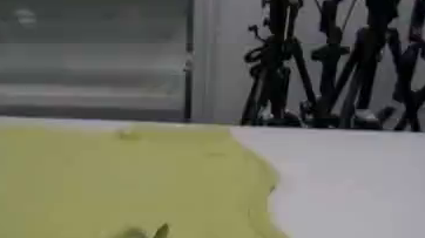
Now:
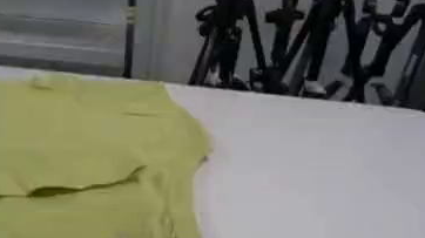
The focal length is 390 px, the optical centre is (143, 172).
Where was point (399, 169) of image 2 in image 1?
out of view
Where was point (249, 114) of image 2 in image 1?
[306, 149]
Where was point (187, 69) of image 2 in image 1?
[239, 107]
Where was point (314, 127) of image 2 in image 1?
[365, 156]
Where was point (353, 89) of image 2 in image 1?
[406, 114]
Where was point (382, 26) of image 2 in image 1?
out of view
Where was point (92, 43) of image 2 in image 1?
[153, 91]
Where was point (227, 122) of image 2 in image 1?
[287, 157]
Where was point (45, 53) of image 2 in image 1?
[113, 103]
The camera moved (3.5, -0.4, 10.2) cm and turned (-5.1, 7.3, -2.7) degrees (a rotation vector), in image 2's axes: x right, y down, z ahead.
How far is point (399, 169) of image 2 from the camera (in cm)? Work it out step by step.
Same point in image 1: out of view, so can't triangulate
Depth by eye ≈ 37.6 cm
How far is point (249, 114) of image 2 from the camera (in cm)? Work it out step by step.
Same point in image 1: (306, 149)
Lens distortion: small
Corrected for the turn = (306, 149) rotated by (5.1, -7.3, 2.7) degrees = (253, 122)
Shift in y = 122 − 114 = 8 px, too small to triangulate
Depth by eye ≈ 48.2 cm
